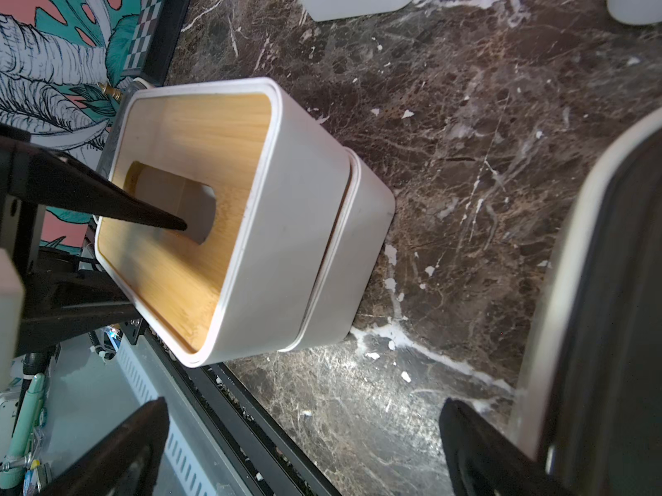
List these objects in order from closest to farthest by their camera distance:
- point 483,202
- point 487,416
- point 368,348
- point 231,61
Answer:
1. point 487,416
2. point 483,202
3. point 368,348
4. point 231,61

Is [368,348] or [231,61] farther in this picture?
[231,61]

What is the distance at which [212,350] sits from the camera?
0.113m

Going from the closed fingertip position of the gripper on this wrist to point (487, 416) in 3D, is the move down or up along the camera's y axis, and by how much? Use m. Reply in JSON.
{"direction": "down", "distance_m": 0.034}

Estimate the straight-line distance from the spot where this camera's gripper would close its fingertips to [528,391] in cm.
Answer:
7.6

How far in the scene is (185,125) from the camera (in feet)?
0.491

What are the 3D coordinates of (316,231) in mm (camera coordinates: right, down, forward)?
(-8, -8, 142)

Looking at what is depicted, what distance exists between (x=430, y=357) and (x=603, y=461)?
0.311ft

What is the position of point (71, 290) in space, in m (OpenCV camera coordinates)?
(-0.152, 0.023, 0.147)

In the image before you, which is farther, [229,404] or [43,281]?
[229,404]

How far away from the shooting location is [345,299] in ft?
0.621

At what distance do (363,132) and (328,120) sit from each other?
0.135ft

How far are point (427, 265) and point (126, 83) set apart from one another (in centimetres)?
74.0

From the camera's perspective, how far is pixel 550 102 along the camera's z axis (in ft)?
0.570

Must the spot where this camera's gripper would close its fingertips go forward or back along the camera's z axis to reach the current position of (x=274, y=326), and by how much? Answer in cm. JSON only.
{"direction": "forward", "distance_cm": 4.7}

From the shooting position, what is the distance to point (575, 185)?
16.1 centimetres

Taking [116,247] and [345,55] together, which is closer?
[116,247]

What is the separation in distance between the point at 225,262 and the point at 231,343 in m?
0.034

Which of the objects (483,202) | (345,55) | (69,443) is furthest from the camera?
(69,443)

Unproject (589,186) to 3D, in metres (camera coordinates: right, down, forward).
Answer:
(0.084, -0.019, 0.102)

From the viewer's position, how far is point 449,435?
93 millimetres

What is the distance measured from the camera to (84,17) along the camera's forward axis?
0.506 metres

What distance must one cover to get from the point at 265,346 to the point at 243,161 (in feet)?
0.280

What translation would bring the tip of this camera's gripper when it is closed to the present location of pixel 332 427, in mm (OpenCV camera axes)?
(10, 72, 112)

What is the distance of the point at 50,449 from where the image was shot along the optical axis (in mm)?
486

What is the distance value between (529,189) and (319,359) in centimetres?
17.3

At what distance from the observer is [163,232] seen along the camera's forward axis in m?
0.151
